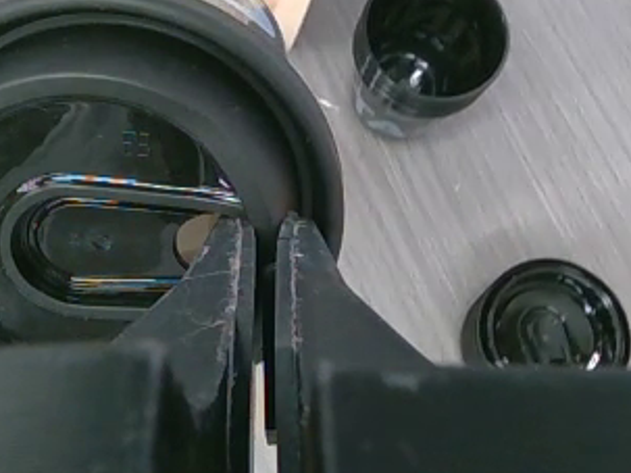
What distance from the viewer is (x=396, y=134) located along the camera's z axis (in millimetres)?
571

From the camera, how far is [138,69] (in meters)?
0.129

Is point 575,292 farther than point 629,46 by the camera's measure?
No

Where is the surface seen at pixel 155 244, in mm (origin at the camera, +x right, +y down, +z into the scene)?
(-29, 1, 150)

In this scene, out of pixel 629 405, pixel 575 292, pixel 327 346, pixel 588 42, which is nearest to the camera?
pixel 629 405

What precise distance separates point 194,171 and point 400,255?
1.441 feet

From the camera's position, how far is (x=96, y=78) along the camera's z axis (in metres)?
0.127

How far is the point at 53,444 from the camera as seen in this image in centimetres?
3.7

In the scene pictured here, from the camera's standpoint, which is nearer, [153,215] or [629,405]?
[629,405]

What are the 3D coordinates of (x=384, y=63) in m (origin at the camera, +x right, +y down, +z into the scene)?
(0.048, -0.122, 0.568)

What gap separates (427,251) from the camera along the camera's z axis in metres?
0.576

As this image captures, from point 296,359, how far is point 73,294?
83 mm

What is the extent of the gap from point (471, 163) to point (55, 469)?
57.2 cm

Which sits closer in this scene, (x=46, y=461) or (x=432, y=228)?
(x=46, y=461)

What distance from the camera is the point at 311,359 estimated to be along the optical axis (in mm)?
82

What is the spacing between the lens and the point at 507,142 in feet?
1.964

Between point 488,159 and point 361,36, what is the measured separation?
0.164 meters

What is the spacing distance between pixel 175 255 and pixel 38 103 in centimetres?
3.8

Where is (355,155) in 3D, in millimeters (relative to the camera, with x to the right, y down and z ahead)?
(28, -59, 583)

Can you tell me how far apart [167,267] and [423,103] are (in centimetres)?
34.0

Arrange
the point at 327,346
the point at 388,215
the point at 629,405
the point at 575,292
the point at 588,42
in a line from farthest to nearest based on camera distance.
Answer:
the point at 588,42, the point at 388,215, the point at 575,292, the point at 327,346, the point at 629,405

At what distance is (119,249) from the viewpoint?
151 mm

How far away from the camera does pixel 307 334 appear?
0.089 meters
